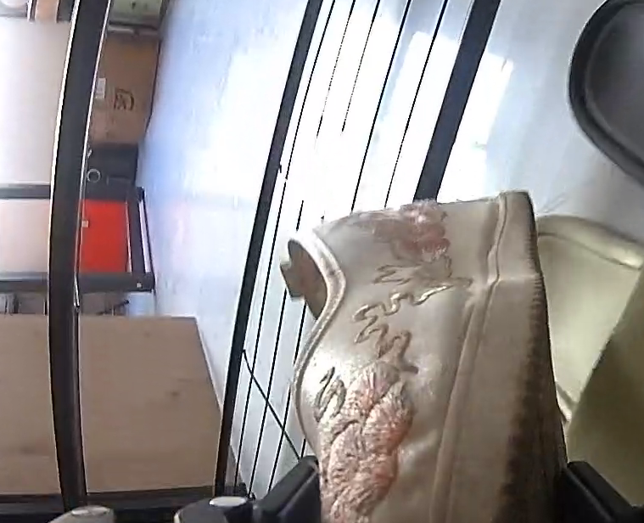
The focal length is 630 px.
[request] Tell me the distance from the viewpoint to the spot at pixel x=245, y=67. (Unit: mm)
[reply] 1064 mm
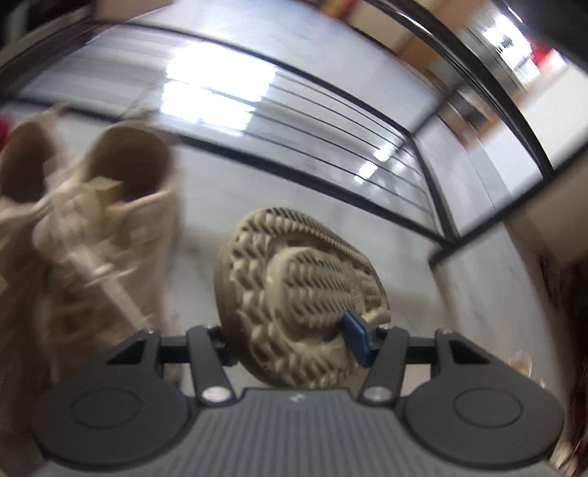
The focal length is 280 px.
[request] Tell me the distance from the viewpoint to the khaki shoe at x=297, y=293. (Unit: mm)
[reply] 125 mm
